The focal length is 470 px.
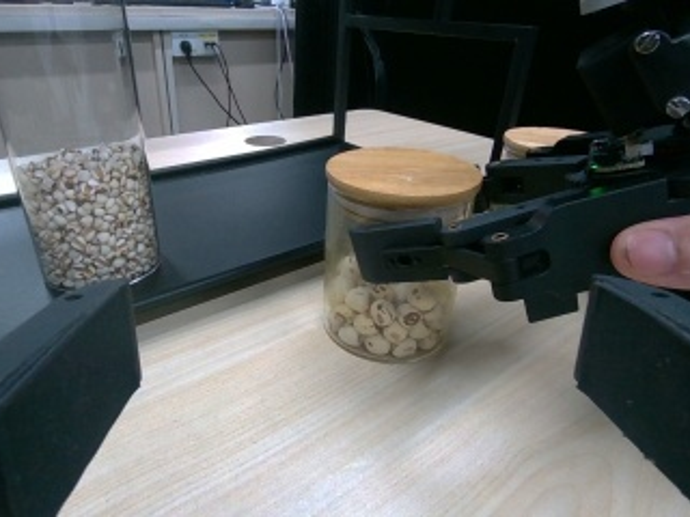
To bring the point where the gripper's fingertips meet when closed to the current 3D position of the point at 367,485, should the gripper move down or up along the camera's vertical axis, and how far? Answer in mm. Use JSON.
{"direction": "down", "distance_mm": 73}

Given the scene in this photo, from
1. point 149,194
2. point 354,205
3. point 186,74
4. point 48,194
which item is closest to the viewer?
point 354,205

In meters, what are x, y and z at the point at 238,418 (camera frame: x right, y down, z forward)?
(-0.044, 0.066, 0.189)

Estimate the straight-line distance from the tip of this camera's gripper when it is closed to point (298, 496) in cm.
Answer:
9.0

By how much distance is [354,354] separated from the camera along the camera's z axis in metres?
0.231

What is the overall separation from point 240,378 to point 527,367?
0.450ft

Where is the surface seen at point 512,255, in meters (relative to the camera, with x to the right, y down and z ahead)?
(0.056, -0.001, 0.162)

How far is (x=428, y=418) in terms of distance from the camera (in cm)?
19.7

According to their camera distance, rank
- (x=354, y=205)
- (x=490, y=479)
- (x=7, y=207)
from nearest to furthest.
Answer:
(x=490, y=479) → (x=354, y=205) → (x=7, y=207)

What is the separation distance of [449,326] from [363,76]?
4.740 feet

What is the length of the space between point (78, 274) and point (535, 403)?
9.20 inches

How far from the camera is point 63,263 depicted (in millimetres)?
236

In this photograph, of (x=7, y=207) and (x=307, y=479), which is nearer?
(x=307, y=479)

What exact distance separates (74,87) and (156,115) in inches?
78.95

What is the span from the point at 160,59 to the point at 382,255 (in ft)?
6.866

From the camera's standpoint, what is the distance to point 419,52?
4.440 ft

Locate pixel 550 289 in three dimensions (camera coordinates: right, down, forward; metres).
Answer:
(0.070, 0.011, 0.165)

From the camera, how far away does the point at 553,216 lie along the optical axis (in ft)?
0.524

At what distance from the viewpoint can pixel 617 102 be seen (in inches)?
6.99

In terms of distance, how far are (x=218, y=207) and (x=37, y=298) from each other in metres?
0.154

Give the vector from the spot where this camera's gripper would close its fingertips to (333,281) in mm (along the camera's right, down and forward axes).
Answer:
(-9, 3, 112)

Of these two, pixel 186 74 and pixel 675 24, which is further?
pixel 186 74

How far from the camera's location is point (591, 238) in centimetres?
16.2

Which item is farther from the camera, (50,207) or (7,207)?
(7,207)

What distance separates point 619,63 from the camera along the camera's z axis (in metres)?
0.168

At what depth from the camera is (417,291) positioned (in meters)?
0.212

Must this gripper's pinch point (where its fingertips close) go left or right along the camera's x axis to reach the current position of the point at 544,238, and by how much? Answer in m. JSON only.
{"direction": "right", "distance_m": 0.064}
